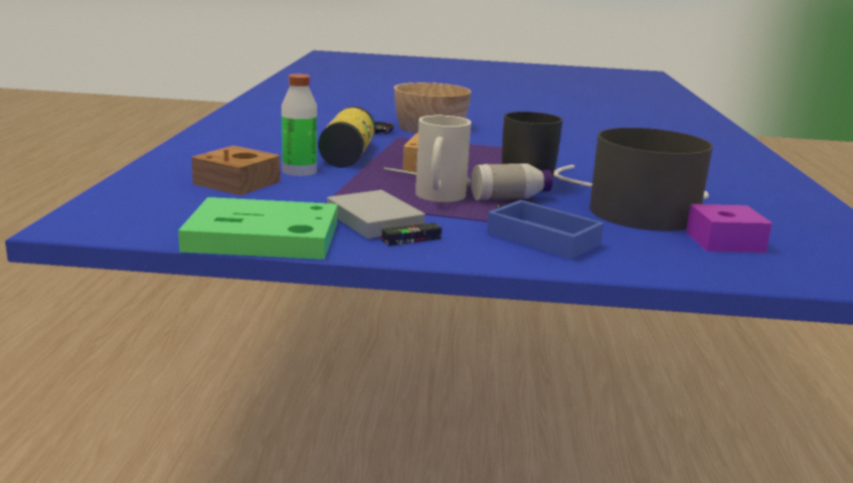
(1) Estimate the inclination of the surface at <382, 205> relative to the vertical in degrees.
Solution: 90
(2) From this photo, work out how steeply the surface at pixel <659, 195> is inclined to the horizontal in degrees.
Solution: 90
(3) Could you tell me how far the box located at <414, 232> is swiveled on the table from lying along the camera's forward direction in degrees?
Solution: 61
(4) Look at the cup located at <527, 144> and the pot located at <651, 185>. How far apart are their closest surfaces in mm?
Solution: 66
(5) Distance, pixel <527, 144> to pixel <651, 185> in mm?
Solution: 197
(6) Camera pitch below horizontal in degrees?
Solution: 20
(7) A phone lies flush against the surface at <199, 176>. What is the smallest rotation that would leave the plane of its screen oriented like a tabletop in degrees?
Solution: 90
